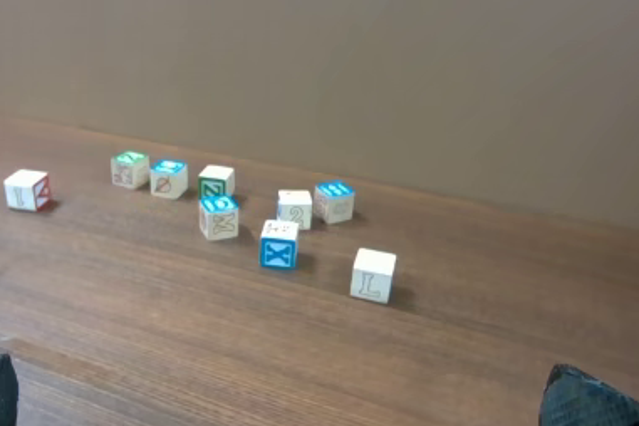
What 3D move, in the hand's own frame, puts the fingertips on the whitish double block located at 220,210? 5.6 centimetres left, 14.9 centimetres down, 36.9 centimetres forward.
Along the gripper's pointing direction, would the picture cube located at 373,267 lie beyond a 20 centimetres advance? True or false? True.
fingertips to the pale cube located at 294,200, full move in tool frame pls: 1.1 centimetres right, 15.4 centimetres down, 40.1 centimetres forward.
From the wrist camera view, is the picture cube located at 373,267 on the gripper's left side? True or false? False.
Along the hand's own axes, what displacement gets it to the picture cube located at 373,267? 7.0 centimetres right, 15.9 centimetres down, 29.0 centimetres forward.
